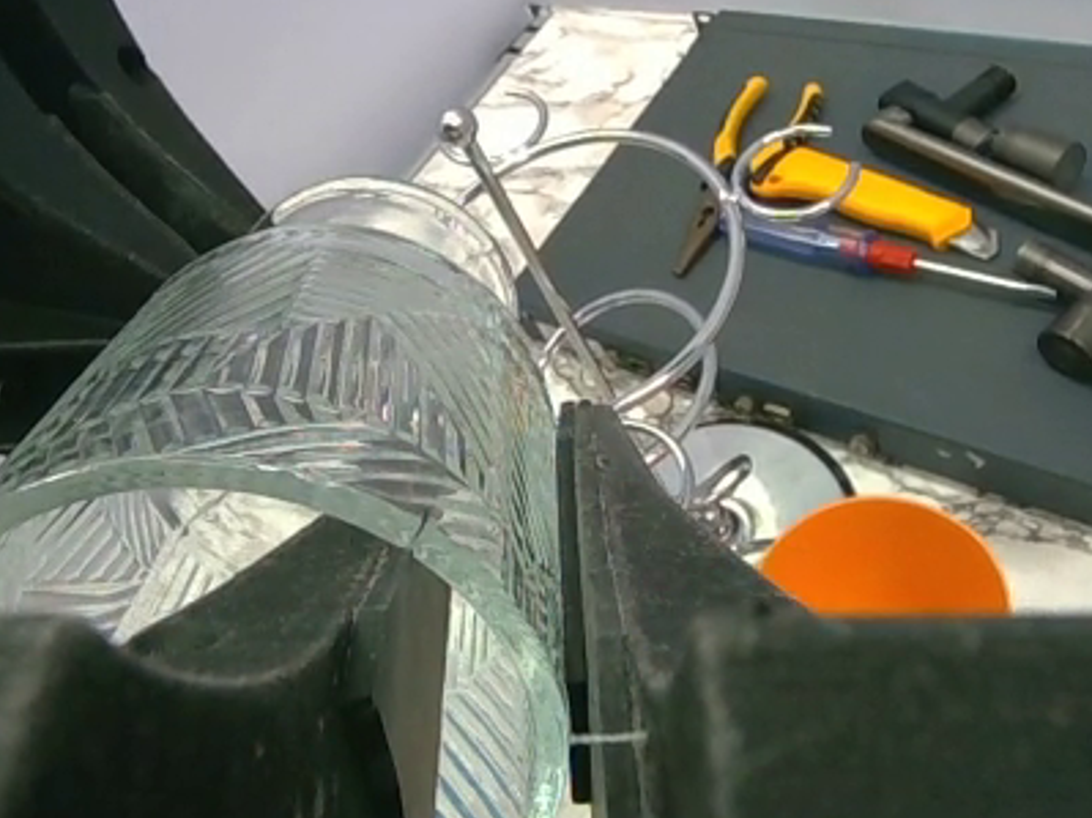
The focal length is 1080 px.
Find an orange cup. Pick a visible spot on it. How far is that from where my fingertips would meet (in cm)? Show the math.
Where the fingertips would meet: pixel (521, 433), depth ≈ 14.9 cm
Orange cup: pixel (888, 556), depth ≈ 38.5 cm
Ahead = object depth - fingertip depth = 38.5 - 14.9 = 23.6 cm
Right of the fingertips ≈ 12.2 cm
Down from the fingertips ≈ 7.6 cm
Straight-line distance = sqrt(ahead^2 + right^2 + down^2) = sqrt(23.6^2 + 12.2^2 + 7.6^2) = 27.6 cm
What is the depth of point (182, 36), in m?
0.742
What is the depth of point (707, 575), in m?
0.087
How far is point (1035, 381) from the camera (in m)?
0.511
